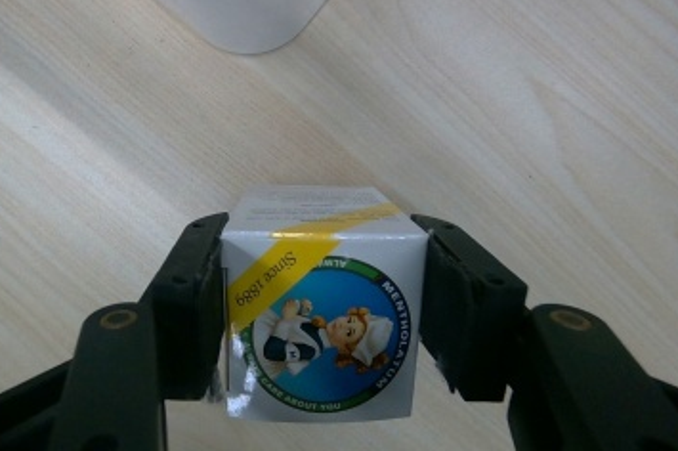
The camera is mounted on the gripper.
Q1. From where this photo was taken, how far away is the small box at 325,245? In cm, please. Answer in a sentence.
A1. The z-distance from the camera to the small box at 325,245 is 7.8cm.

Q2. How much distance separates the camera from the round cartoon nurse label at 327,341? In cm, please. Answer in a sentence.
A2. Looking through the camera, the round cartoon nurse label at 327,341 is about 8.0cm away.

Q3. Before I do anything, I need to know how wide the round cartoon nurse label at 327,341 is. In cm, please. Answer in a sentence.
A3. The round cartoon nurse label at 327,341 has a width of 3.2cm.

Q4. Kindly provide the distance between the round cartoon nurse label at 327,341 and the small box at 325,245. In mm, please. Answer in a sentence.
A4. The direct distance between the round cartoon nurse label at 327,341 and the small box at 325,245 works out to 19mm.

